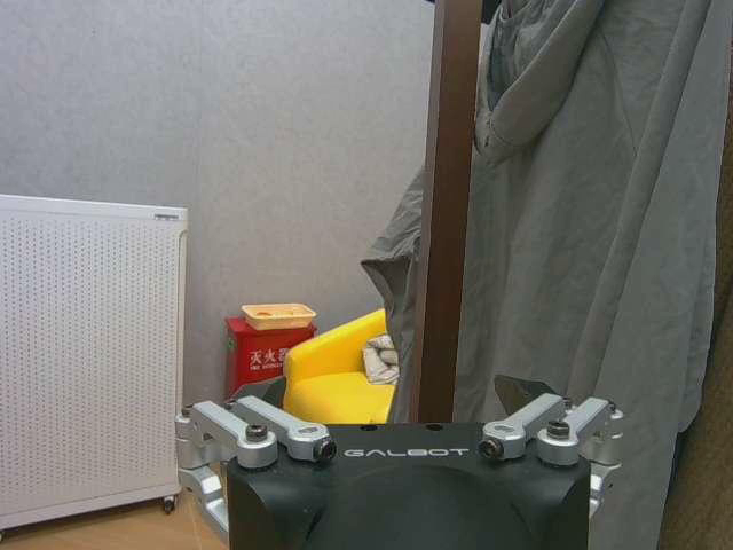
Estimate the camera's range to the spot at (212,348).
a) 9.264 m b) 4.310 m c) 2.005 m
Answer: c
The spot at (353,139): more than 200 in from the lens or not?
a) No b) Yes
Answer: a
